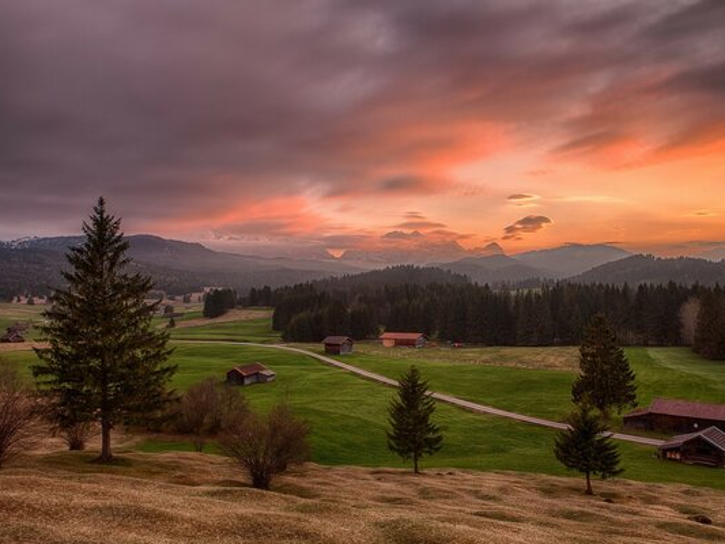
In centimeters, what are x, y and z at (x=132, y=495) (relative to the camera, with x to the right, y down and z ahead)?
(-1179, 1149, 2613)

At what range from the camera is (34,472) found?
30.3 meters

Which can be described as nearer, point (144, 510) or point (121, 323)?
point (144, 510)

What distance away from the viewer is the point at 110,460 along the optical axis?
3857 cm

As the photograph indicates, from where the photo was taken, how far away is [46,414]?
122 ft

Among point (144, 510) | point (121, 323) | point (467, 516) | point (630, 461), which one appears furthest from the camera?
point (630, 461)

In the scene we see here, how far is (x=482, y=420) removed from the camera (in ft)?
254

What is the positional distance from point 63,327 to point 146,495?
16.4 metres

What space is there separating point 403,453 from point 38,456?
33.1 metres

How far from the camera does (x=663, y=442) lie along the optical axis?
70319mm

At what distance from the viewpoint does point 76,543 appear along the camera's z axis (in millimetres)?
18818

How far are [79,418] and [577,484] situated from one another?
46.0 meters

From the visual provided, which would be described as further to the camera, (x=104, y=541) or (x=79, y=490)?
(x=79, y=490)

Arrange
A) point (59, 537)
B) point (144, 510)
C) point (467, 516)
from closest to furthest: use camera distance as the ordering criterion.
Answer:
point (59, 537)
point (144, 510)
point (467, 516)

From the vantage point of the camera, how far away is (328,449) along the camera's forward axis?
62.9 meters

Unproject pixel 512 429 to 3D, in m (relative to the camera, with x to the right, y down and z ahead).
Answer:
(21.73, 22.86, 74.57)

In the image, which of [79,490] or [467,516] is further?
[467,516]

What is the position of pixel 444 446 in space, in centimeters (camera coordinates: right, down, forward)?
(1076, 2310, 6766)

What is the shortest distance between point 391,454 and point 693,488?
32.3 metres

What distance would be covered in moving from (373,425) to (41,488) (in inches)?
2034

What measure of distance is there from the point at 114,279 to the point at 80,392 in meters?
8.47

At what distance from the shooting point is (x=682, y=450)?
6481 cm

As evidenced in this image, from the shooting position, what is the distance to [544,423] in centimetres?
7713
